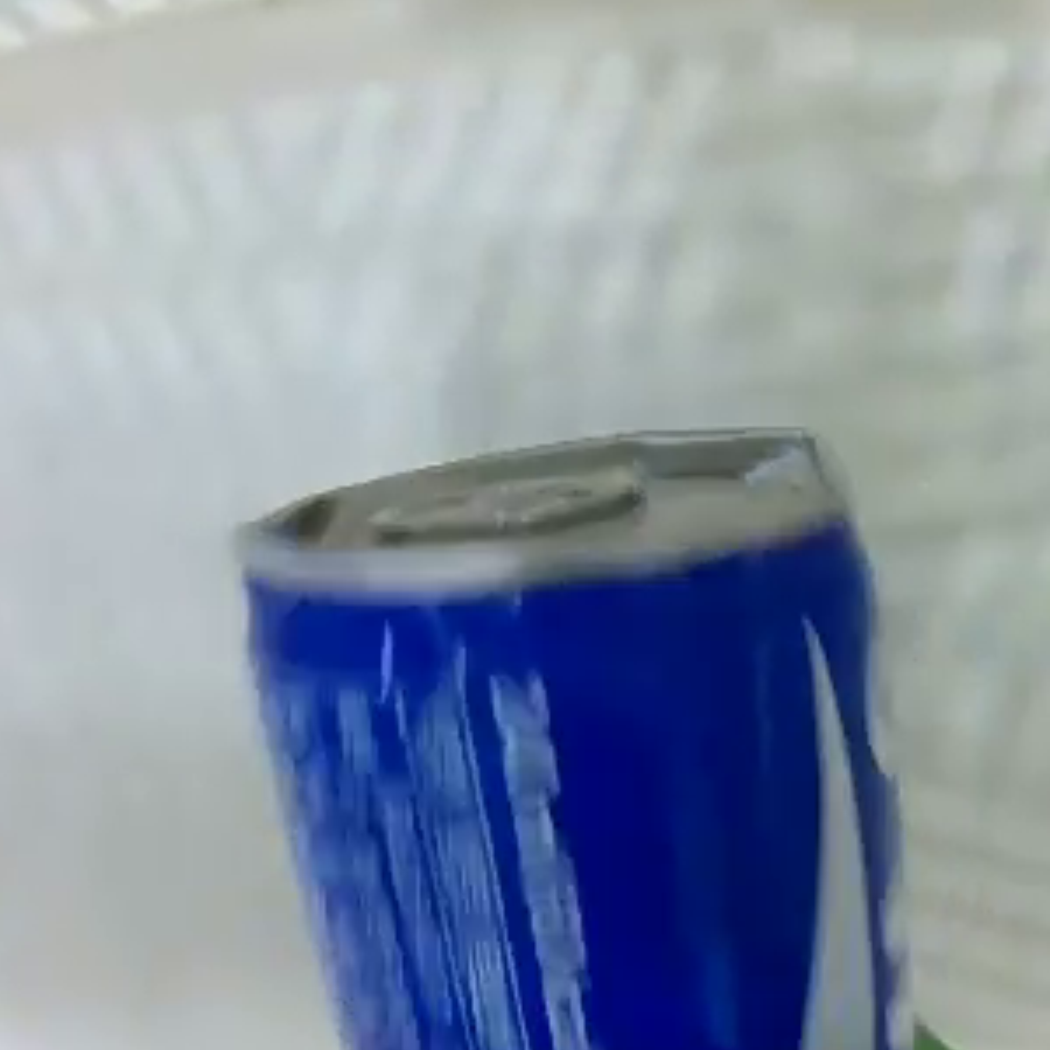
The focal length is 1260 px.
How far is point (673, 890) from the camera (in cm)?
8.0
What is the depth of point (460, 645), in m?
0.077
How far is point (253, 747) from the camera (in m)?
0.202
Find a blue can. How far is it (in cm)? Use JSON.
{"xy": [565, 677], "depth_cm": 7.6}
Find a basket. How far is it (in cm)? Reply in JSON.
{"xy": [5, 176], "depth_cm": 17.1}
